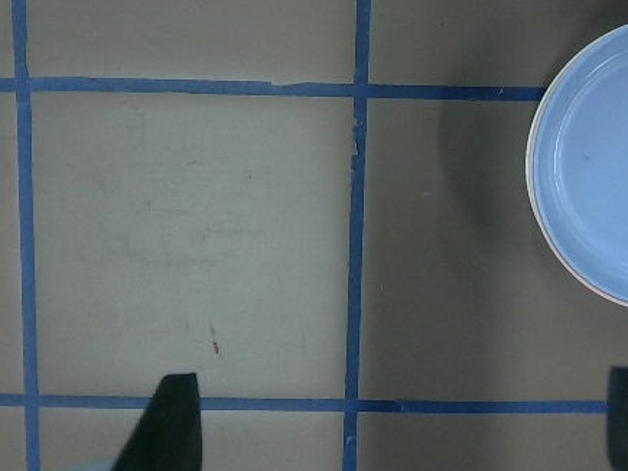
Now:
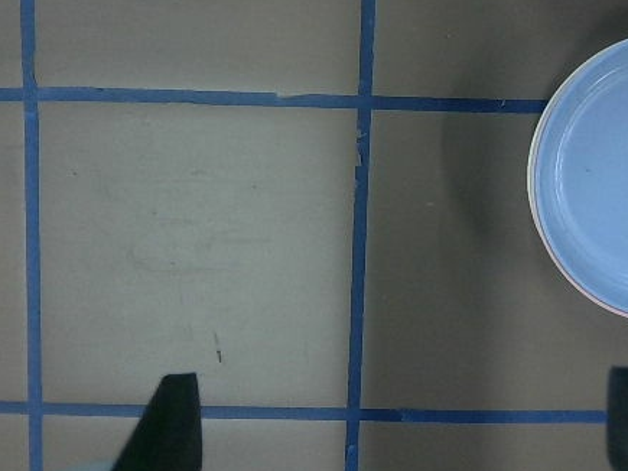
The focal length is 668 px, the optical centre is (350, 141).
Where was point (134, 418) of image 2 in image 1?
[132, 411]
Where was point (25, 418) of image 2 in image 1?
[22, 410]
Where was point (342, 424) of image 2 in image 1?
[340, 415]
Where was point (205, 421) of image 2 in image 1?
[204, 415]
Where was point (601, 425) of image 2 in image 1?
[602, 416]
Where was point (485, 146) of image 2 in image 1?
[484, 135]
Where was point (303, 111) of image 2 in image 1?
[299, 100]
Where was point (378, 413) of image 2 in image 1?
[377, 405]
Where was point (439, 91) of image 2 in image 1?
[436, 79]
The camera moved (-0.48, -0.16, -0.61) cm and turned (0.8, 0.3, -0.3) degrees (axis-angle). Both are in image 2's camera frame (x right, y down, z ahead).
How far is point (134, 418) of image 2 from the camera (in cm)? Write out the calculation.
In image 1: (132, 411)
Lens distortion: small
Without the rotation = (132, 411) rotated by (-0.8, -0.3, 0.3) degrees = (125, 421)
Disparity in x = 125 - 134 = -9 px, too small to triangulate
Depth by eye ≈ 51.6 cm
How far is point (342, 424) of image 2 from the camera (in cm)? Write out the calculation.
In image 1: (340, 415)
Lens distortion: small
Without the rotation = (340, 415) rotated by (-0.8, -0.3, 0.3) degrees = (335, 426)
Disparity in x = 335 - 342 = -7 px, too small to triangulate
Depth by eye ≈ 52.0 cm
